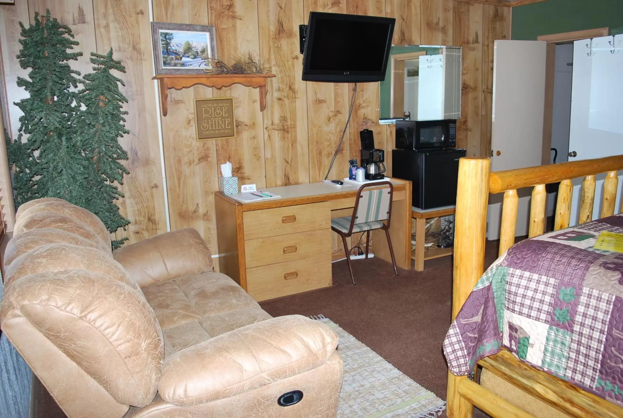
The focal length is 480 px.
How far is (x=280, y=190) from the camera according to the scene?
3.71m

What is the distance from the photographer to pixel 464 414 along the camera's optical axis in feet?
6.72

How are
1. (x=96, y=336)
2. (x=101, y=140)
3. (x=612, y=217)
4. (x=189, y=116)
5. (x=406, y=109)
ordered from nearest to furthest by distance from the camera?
(x=96, y=336)
(x=612, y=217)
(x=101, y=140)
(x=189, y=116)
(x=406, y=109)

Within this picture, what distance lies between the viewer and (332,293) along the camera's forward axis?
11.6ft

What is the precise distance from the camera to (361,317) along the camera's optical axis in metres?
3.12

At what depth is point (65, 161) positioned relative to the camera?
273 cm

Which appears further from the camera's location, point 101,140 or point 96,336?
point 101,140

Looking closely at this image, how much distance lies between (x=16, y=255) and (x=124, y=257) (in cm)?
102

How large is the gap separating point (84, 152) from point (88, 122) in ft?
0.61

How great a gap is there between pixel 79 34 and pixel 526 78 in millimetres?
3789

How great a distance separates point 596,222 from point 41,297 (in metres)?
2.08

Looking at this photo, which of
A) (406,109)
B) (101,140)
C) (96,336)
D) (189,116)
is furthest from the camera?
(406,109)

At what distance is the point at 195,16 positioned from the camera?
11.2ft

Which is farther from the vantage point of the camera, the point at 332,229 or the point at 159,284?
the point at 332,229

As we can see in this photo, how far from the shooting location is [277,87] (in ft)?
12.5

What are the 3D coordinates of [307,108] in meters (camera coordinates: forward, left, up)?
(3.95, 0.03, 0.82)

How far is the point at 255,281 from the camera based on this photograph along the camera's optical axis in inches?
132

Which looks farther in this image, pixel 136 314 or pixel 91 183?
pixel 91 183

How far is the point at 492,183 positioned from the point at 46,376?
5.45ft

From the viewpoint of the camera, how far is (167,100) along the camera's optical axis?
337cm

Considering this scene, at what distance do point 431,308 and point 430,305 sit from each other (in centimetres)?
4

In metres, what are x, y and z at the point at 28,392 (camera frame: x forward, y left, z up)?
(2.15, 1.25, -0.81)

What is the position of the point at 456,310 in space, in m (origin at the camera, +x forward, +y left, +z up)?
(2.05, -0.62, -0.43)
